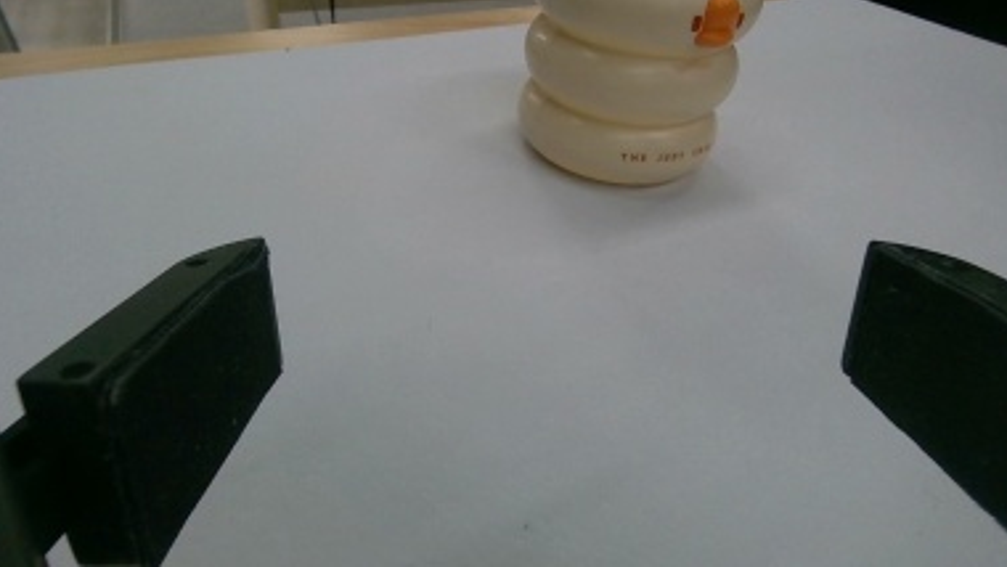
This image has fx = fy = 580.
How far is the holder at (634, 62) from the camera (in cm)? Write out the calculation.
Physical size ≈ 9.7 cm
Opposite edges: (525, 39), (734, 74)
Apparent size = √((734 − 525)² + (74 − 39)²) = 212 px
Depth = focal length × physical size ÷ apparent size = 580 × 9.7 ÷ 212 = 26.5 cm
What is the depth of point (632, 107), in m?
0.25
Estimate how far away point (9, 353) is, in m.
0.18
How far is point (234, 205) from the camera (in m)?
0.25
